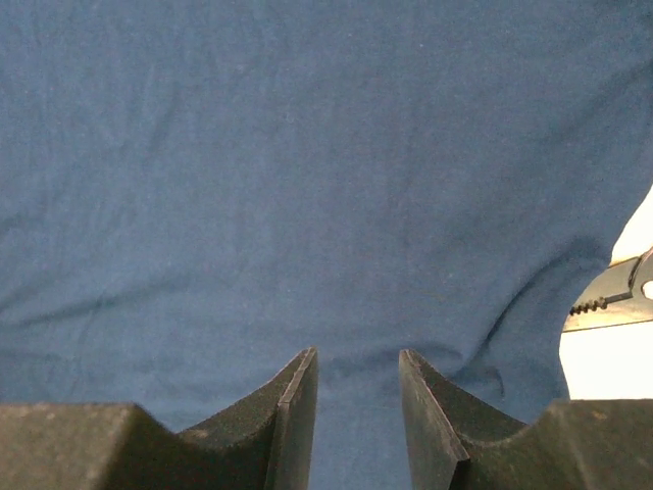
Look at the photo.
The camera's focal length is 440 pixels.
Forward gap along the tool axis between gripper tips and the clothing at <274, 178> (m)? 0.118 m
Quick one: lateral offset from the jaws to the clothing at <274, 178> (m)? left: 0.044 m
